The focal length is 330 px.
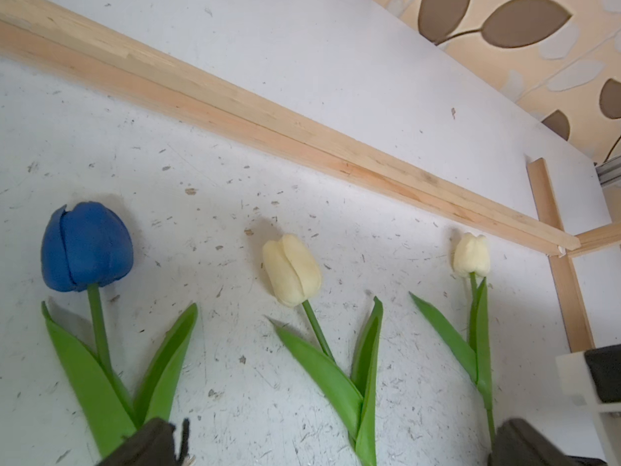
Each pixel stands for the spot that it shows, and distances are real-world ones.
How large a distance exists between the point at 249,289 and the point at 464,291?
8.76 inches

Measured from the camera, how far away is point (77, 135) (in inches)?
8.39

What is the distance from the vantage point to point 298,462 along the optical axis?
203 mm

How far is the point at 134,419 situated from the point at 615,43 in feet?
2.307

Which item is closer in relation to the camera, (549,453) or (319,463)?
(549,453)

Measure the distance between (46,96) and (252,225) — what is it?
13.7 centimetres

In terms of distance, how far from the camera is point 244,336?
0.705 ft

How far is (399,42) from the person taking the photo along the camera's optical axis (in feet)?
1.405

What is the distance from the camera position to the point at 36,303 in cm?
17.6

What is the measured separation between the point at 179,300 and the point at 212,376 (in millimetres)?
46

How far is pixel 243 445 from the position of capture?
19.3 cm

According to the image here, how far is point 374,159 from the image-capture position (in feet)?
0.894

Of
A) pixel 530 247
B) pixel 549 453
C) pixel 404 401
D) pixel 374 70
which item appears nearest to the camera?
pixel 549 453

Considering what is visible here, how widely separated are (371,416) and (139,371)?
0.485 ft

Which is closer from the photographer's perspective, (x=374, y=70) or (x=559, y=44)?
(x=374, y=70)

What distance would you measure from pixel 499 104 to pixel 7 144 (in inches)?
22.83

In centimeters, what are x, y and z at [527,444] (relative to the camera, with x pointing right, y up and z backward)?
(5.3, -4.8, -7.4)

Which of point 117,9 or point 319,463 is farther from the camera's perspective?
point 117,9

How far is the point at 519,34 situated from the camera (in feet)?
1.537

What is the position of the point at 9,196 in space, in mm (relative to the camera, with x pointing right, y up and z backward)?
(-155, 17, -187)

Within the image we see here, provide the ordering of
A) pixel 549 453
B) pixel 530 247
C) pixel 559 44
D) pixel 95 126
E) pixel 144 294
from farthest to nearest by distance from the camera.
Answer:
pixel 559 44, pixel 530 247, pixel 95 126, pixel 144 294, pixel 549 453

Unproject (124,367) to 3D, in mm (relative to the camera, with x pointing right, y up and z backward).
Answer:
(-97, -67, -182)

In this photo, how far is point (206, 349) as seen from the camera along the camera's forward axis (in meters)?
0.203
